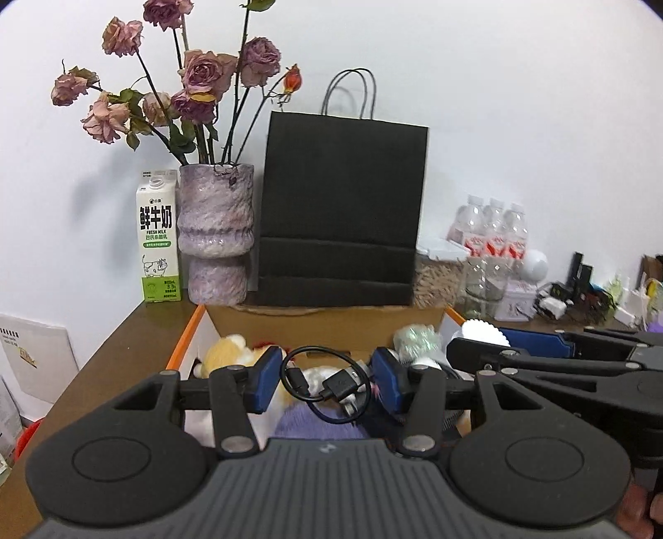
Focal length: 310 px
The spot at [275, 373] is how far from the camera?
A. 0.122 metres
B. 1.269 metres
C. 0.581 metres
D. 0.266 metres
A.
What is the distance between the camera and the spot at [179, 208]?
A. 0.696 metres
B. 0.476 metres
B.
Estimate how far from the lens the spot at [276, 416] is.
A. 0.405 metres
B. 0.240 metres
B.
